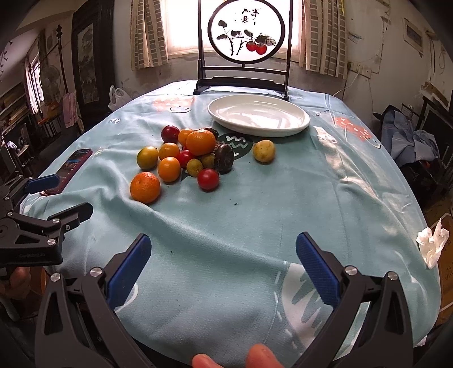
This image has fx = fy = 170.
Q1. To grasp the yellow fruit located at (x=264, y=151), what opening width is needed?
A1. 1.5 inches

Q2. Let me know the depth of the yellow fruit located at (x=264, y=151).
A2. 10.8 inches

